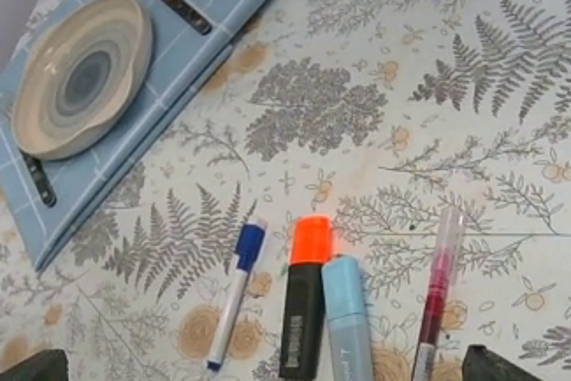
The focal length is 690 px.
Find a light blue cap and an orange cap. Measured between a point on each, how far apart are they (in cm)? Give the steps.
Light blue cap: at (343, 281), depth ~ 41.3 cm
Orange cap: at (311, 246), depth ~ 44.1 cm
Difference in the image plane ~ 2.8 cm
Depth difference = 44.1 - 41.3 = 2.8 cm
Total distance = sqrt(difference in the image plane**2 + depth difference**2) = sqrt(2.8**2 + 2.8**2) = 4.0 cm
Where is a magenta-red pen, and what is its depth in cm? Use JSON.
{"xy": [452, 223], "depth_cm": 39.8}
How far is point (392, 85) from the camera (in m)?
0.473
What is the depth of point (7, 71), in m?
0.794
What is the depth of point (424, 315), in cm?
38.7
